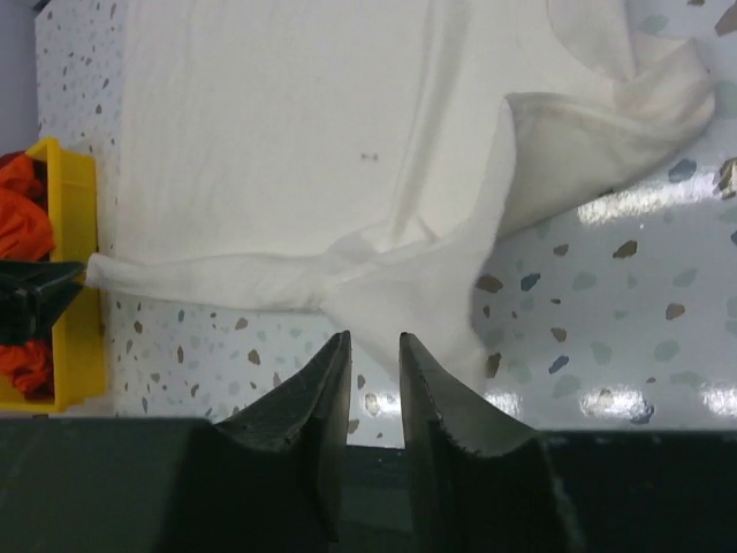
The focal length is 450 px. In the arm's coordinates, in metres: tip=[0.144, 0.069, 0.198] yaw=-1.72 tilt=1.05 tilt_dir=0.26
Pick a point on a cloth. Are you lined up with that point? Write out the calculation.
Cloth: pixel (354, 152)
Going straight down, the gripper lands at: (536, 320)
Offset right in the picture: about -0.152 m
Offset up in the picture: about 0.141 m
Picture right, in the arm's axes = (cos(yaw), sin(yaw)) = (cos(-1.72), sin(-1.72)) = (-0.149, -0.989)
Picture up, in the arm's axes = (-sin(yaw), cos(yaw)) = (0.989, -0.149)
Move = offset right * picture right + offset up * picture up = -0.152 * (-0.149, -0.989) + 0.141 * (0.989, -0.149) = (0.162, 0.129) m
New position = tip + move = (0.144, 0.069) + (0.162, 0.129) = (0.306, 0.198) m
Distance to move = sqrt(0.162^2 + 0.129^2) = 0.207 m
Lined up (within 0.02 m)? 0.207 >= 0.02, so no
